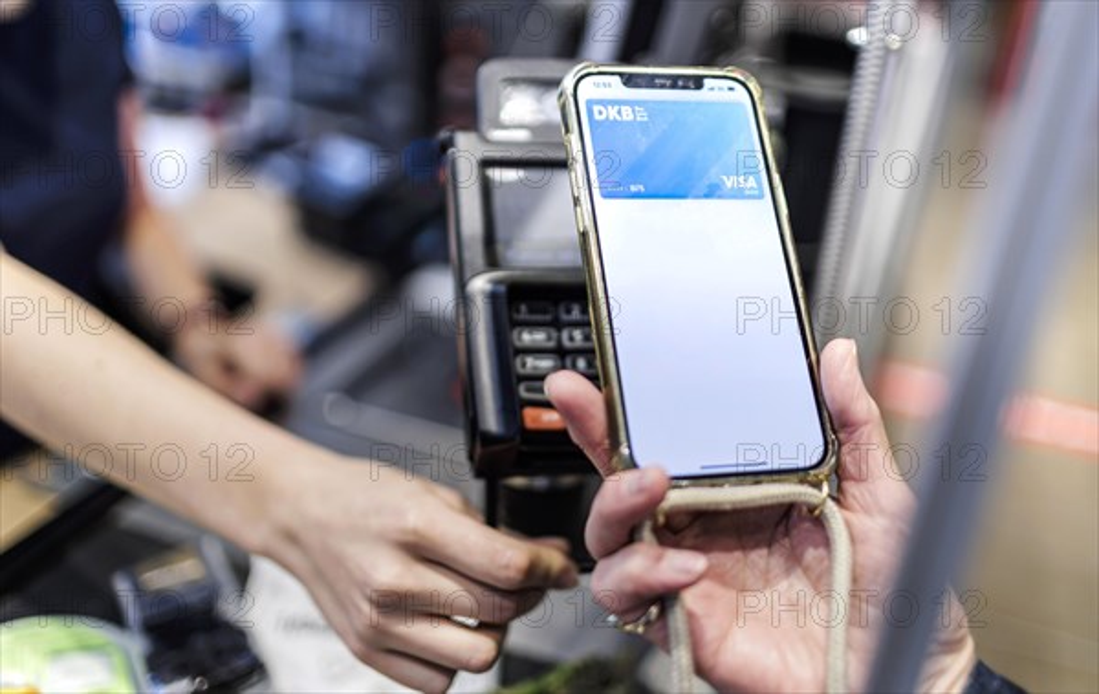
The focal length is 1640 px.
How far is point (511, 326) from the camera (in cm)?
58.8
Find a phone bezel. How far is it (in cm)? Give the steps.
Location: (603, 297)
Edge pixels: (607, 66), (750, 480)
Size in the image = √((750 − 607)² + (480 − 66)²) = 438 px
Physical size ≈ 14.5 cm
Depth = focal length × physical size / size in the image = 1640 × 14.5 / 438 = 54.3 cm
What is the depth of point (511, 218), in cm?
61.1
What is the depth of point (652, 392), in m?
0.532
